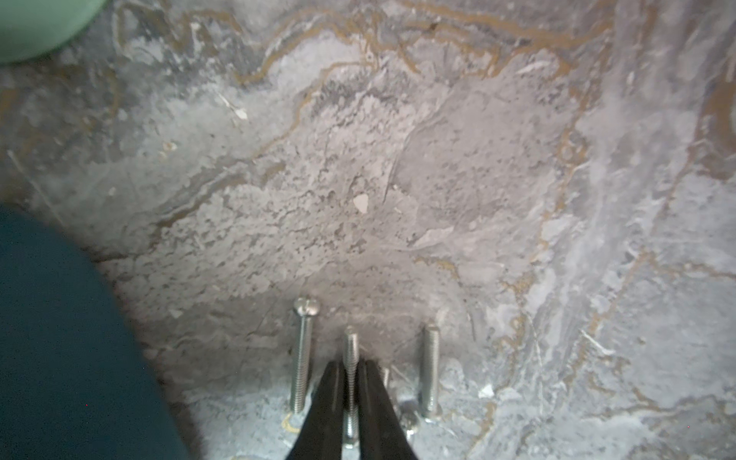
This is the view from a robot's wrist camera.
To face the thin silver-grey metal screw located at <305, 305> head-on, the hand should translate 2 cm to the left and 2 cm up.
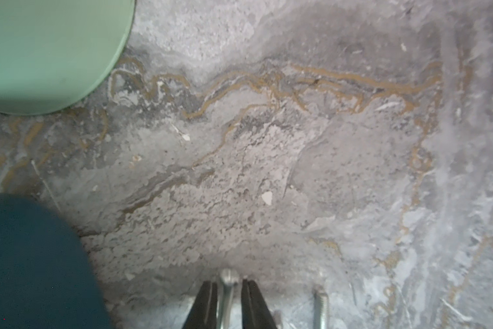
To face the pale green cup head-on, the hand should translate 6 cm to the left and 9 cm up.
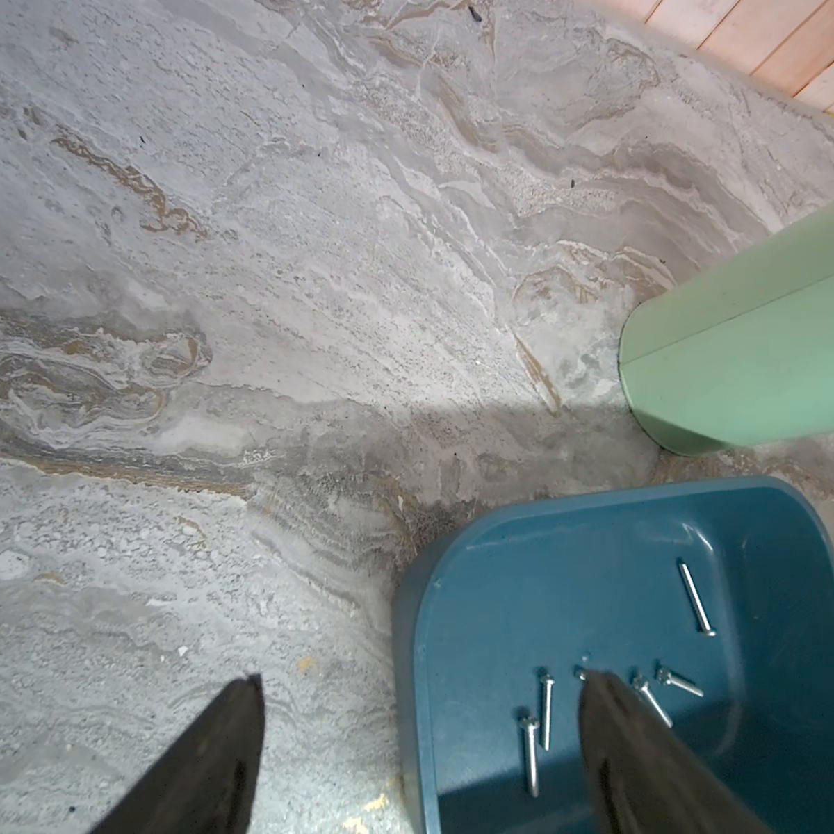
To face the screw located at <528, 722> head-on, the hand should translate 5 cm to the right and 14 cm down.
